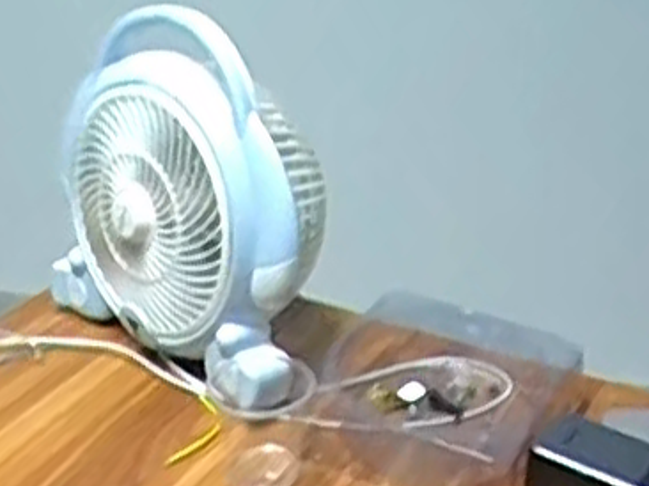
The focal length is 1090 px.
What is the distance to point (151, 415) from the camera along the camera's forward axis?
0.80 meters

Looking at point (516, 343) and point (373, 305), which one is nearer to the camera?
point (516, 343)

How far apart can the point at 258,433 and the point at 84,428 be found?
0.13 m

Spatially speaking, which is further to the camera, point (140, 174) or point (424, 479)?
point (140, 174)

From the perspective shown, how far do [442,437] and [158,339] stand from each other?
233 millimetres

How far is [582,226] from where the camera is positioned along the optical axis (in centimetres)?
67.4

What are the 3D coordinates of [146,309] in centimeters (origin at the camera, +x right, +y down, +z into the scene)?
(-13.8, 5.2, 85.6)

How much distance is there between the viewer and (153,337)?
0.86 meters

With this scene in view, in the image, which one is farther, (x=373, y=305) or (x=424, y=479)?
(x=373, y=305)

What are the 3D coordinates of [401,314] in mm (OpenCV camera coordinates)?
(65, 60, 916)

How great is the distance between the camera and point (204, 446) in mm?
766

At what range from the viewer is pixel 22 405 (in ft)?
2.70

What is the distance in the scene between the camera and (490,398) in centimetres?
83.4

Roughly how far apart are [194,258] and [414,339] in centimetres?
21.4

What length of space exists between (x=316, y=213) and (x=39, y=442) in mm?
262

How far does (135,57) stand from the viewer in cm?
86.5

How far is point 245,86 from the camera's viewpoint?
778 mm

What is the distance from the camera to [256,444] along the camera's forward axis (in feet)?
2.50

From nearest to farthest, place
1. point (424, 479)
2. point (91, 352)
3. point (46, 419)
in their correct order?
point (424, 479), point (46, 419), point (91, 352)

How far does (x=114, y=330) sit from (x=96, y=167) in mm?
135

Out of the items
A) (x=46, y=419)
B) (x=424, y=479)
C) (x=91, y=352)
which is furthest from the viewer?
(x=91, y=352)

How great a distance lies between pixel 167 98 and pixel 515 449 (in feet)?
1.16

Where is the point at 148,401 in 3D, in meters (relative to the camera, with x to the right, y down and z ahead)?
(-0.132, 0.119, 0.820)
